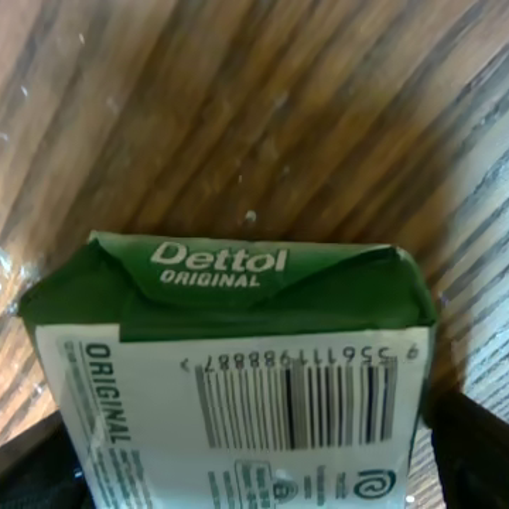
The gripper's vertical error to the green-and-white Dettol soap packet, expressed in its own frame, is 4 centimeters up.
